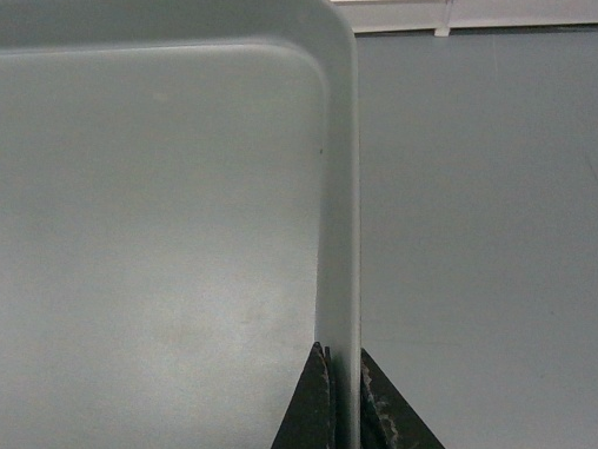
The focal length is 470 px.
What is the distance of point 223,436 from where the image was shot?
0.312 feet

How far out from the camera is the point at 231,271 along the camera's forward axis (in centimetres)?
11.4

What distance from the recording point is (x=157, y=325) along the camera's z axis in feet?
0.355

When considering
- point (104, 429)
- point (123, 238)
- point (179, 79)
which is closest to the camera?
point (104, 429)

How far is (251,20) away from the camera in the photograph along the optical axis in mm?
148

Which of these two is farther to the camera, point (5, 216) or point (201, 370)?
point (5, 216)

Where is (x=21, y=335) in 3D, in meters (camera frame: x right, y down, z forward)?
(-0.066, 0.026, 0.109)

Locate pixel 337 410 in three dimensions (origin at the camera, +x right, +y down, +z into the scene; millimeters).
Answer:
(7, 34, 83)

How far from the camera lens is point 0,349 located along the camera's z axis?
10.8 cm

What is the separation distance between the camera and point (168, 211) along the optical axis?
124 millimetres

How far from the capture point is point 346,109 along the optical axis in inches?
4.69

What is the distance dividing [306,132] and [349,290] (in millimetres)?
53

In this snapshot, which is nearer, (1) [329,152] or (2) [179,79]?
(1) [329,152]

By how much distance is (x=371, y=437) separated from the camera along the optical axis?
7.3 centimetres

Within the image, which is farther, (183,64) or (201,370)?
(183,64)

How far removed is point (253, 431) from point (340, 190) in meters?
0.058

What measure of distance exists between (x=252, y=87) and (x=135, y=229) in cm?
5.5

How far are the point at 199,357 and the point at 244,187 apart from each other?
46mm

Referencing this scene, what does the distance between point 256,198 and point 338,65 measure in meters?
0.043

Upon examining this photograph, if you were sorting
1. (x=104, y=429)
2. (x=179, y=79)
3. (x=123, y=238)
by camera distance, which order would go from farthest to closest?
(x=179, y=79)
(x=123, y=238)
(x=104, y=429)

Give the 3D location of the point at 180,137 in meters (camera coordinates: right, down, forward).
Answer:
(-0.034, -0.025, 0.137)

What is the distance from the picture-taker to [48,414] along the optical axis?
3.93 inches

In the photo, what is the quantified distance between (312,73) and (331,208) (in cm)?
4.8
